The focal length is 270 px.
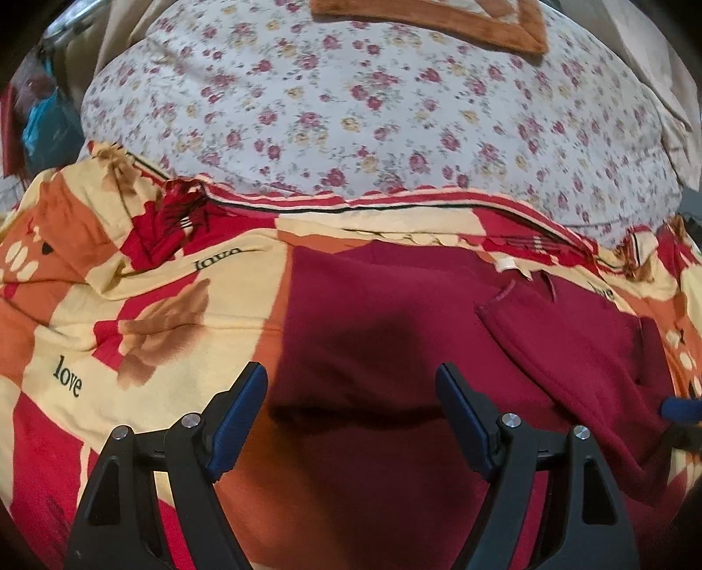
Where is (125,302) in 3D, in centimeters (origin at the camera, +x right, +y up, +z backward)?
(-24.2, -0.9, -21.5)

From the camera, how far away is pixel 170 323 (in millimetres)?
186

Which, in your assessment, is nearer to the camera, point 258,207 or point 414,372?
point 414,372

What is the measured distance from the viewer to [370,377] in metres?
0.143

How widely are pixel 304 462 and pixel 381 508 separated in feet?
0.154

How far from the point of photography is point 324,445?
0.121 m

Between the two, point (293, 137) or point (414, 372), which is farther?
point (293, 137)

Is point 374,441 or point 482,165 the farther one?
point 482,165

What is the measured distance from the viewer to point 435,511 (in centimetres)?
9.3

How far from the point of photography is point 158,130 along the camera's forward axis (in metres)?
0.302

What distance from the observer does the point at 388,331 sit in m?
0.165

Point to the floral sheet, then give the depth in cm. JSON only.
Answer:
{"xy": [352, 109], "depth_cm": 30.7}

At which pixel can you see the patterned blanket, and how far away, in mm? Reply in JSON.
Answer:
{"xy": [145, 308], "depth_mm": 212}

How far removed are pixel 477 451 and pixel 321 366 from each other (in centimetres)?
9.4

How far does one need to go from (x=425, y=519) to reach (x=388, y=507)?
0.020 meters

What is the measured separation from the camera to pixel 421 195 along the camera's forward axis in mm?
337

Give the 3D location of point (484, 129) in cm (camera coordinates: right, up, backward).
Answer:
(19.3, 23.9, -30.5)

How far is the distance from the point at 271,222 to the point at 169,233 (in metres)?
0.138

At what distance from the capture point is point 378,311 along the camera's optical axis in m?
0.175
